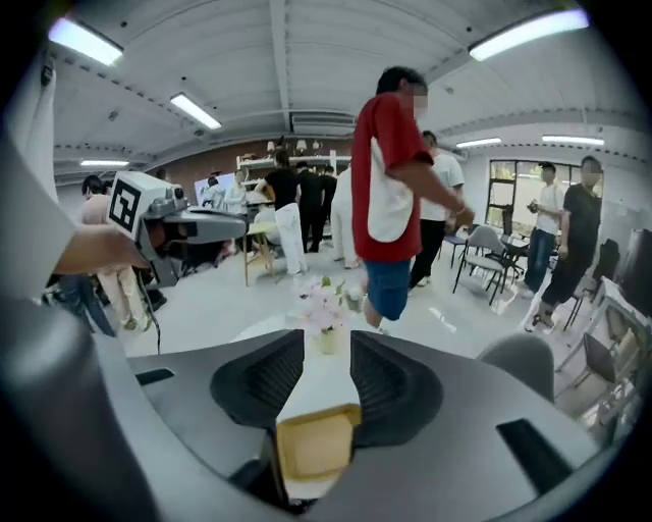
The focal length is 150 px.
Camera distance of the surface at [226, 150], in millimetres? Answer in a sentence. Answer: From where the picture was taken, the surface at [226, 150] is about 3238 millimetres away.
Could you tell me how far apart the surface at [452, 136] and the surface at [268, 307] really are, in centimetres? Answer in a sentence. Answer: The real-world distance between the surface at [452, 136] and the surface at [268, 307] is approximately 540.5 centimetres.
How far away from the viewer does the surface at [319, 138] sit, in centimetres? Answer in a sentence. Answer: The surface at [319, 138] has a depth from the camera of 344.6 centimetres.
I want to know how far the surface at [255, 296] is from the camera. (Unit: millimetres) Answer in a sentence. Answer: The range from the camera to the surface at [255, 296] is 1807 millimetres.
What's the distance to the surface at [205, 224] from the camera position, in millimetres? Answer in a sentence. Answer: Looking through the camera, the surface at [205, 224] is about 201 millimetres away.
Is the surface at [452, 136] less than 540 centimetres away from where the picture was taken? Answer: yes
